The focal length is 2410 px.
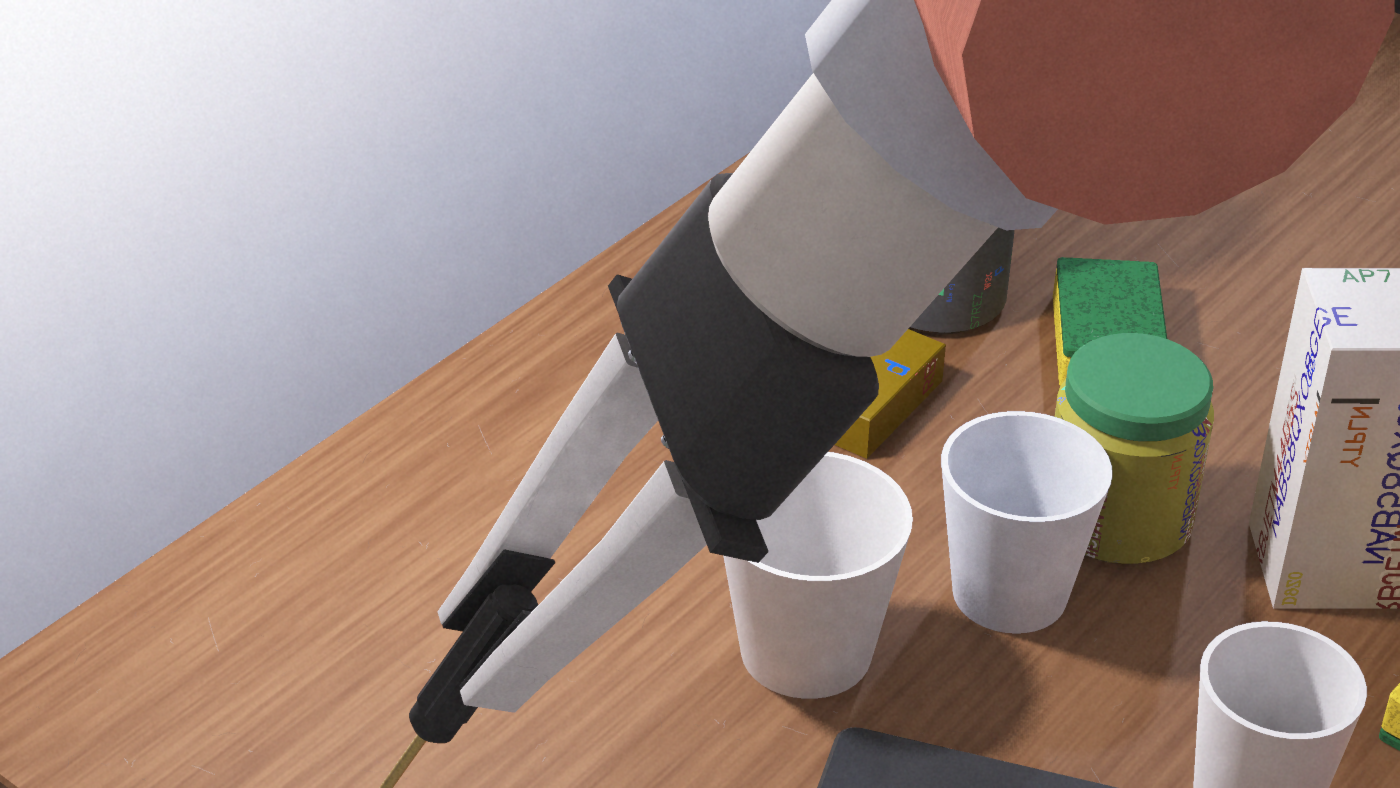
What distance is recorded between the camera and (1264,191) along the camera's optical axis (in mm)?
1464

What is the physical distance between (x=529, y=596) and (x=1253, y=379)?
26.62 inches

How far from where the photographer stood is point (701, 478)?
663mm

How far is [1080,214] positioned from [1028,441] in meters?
0.587

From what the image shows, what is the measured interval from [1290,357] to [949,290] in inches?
9.04

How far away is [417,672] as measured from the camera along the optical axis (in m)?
1.136

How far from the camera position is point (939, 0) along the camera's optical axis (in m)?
0.567

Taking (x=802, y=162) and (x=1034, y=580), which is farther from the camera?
(x=1034, y=580)

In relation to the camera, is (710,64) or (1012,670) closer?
(1012,670)

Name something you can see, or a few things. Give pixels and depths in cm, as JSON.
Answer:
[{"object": "screwdriver", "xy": [444, 687], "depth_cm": 75.7}, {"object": "cup", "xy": [1024, 480], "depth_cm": 117.9}]

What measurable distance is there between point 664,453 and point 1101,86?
714 mm

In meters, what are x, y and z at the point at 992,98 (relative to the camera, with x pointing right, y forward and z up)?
(0.068, 0.562, 0.069)

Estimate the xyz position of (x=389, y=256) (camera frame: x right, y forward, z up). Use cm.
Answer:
(-19.1, 148.0, 8.4)

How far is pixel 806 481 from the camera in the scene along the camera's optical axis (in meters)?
1.135

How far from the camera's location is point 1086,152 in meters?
0.578

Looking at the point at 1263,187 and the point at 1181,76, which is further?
the point at 1263,187

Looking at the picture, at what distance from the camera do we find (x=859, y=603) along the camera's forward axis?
1.081 meters

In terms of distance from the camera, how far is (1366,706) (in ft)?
3.700
